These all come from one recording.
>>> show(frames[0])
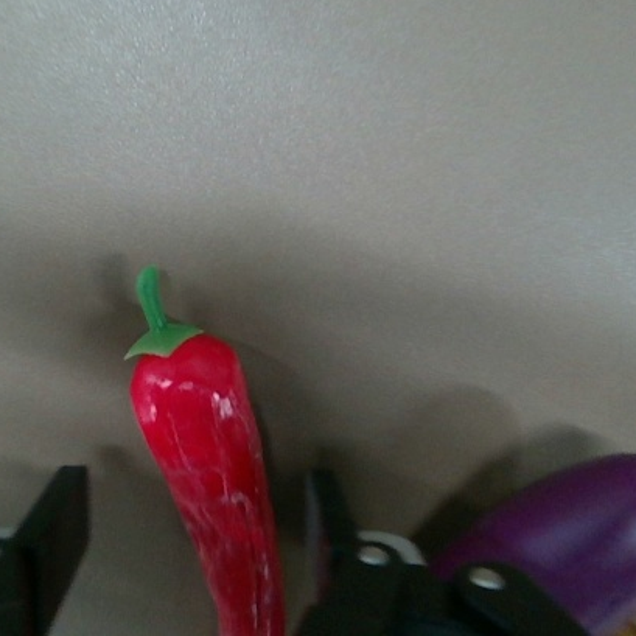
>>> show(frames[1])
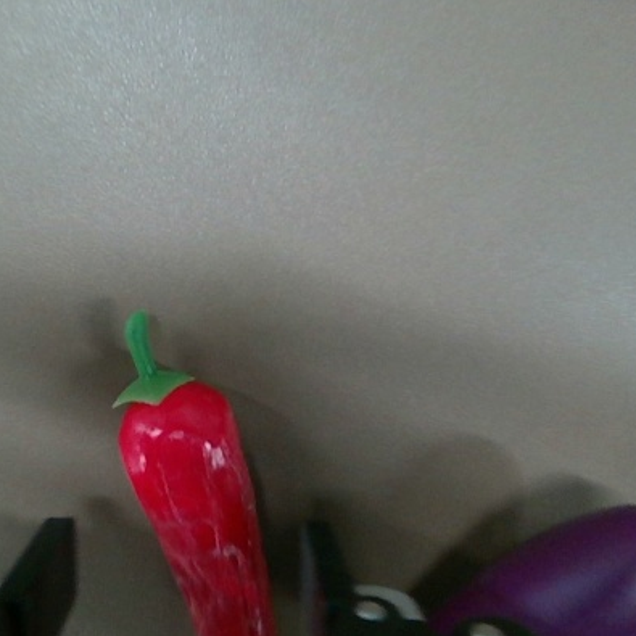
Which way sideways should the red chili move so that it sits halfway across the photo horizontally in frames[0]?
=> right
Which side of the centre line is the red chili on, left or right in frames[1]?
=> left
